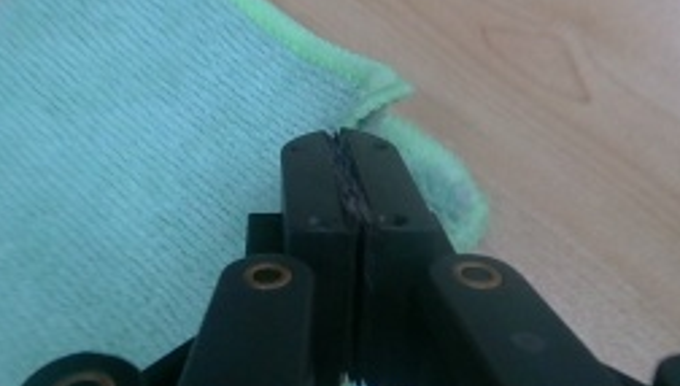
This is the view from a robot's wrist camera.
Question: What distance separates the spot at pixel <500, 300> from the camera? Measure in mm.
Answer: 70 mm.

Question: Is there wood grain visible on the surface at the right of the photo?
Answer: Yes, the surface at the right shows wood grain.

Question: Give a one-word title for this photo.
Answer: Gripper

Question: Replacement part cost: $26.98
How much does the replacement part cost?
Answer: $26.98

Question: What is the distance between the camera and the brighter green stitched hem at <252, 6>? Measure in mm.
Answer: 153 mm.

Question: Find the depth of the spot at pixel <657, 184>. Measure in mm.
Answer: 142 mm.

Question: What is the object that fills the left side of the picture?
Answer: A cloth

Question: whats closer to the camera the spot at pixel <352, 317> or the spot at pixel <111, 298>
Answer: The spot at pixel <352, 317>.

